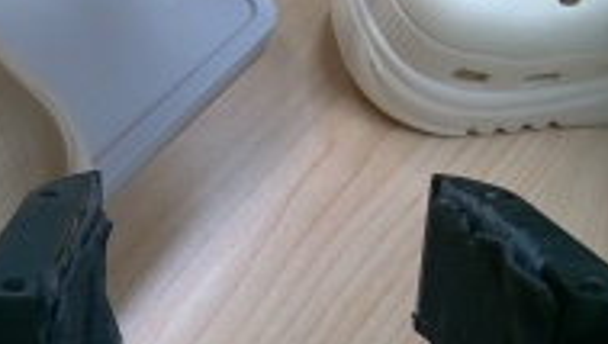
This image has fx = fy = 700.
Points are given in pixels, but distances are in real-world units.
The Euclidean distance from the spot at (435, 78) to the spot at (387, 326) measures 10.6cm.
The Euclidean distance from the spot at (435, 101) to the spot at (397, 155) measures 2.8cm.
The Euclidean distance from the spot at (542, 339) to the spot at (381, 101) measures 23.7cm.
In camera coordinates, the spot at (435, 78) has a depth of 30.5cm.
Along the camera's viewing axis, the spot at (381, 101) is 31.1cm out.
From the lens, the spot at (468, 217) is about 9.9cm away.
The spot at (435, 101) lies at roughly 31.1cm from the camera.
